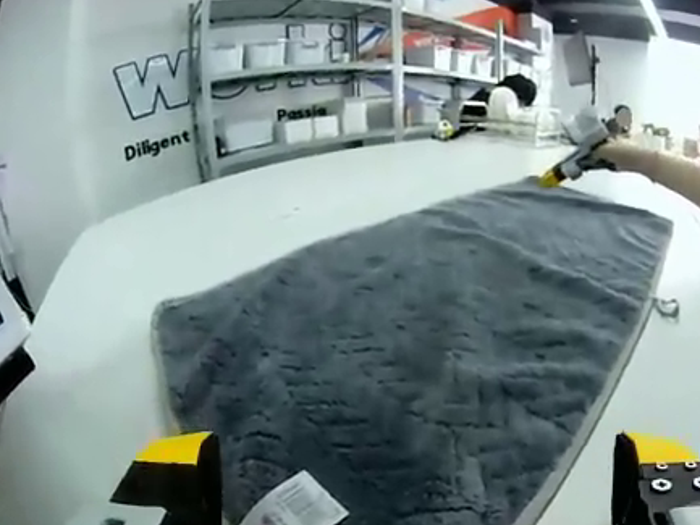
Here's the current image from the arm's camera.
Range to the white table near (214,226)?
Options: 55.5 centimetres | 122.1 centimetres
55.5 centimetres
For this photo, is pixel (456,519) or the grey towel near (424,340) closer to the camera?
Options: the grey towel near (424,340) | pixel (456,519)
pixel (456,519)
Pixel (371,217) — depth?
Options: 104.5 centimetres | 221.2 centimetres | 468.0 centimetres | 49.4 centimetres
49.4 centimetres
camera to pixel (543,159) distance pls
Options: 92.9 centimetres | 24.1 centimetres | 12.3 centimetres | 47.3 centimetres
92.9 centimetres
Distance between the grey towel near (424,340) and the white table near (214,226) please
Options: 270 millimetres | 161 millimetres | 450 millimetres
450 millimetres
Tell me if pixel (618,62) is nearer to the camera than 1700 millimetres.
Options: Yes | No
No
